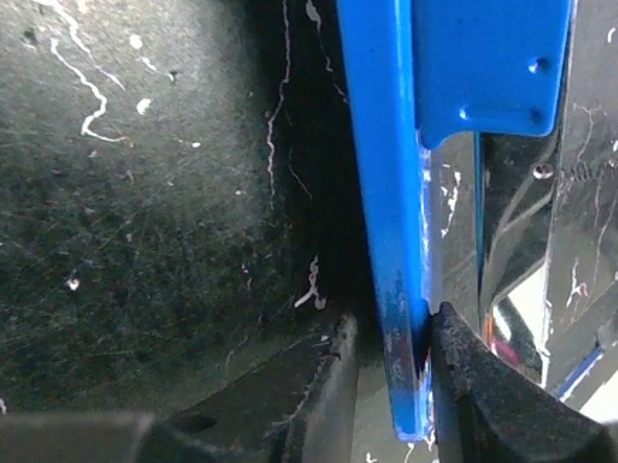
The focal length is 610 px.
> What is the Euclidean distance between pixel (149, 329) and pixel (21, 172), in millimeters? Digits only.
38
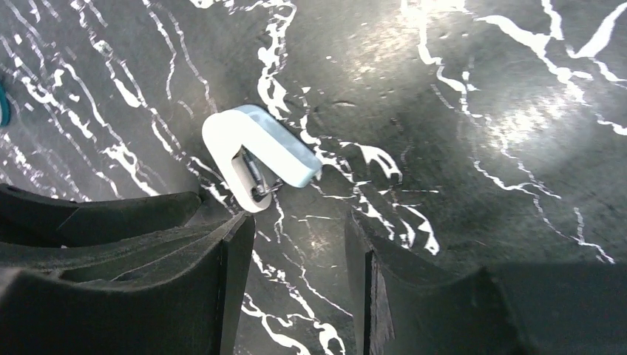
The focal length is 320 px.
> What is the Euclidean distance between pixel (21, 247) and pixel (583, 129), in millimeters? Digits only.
251
